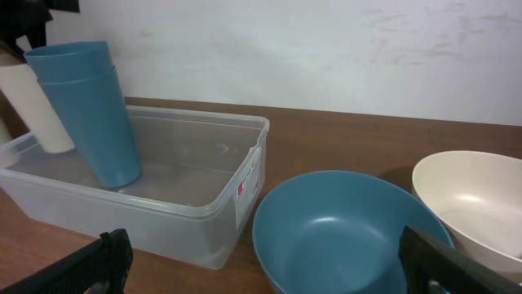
To reach the blue bowl at (332,217), the container at (182,209) would have to move horizontally in the image, toward the right.
Looking at the blue cup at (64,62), you'd find the gripper off to the right in this shot.
For the blue cup versus the blue bowl at (332,217) in the camera frame, the vertical direction is up.
The blue cup is the target; the vertical direction the container at (182,209) needs to travel in the image is up.
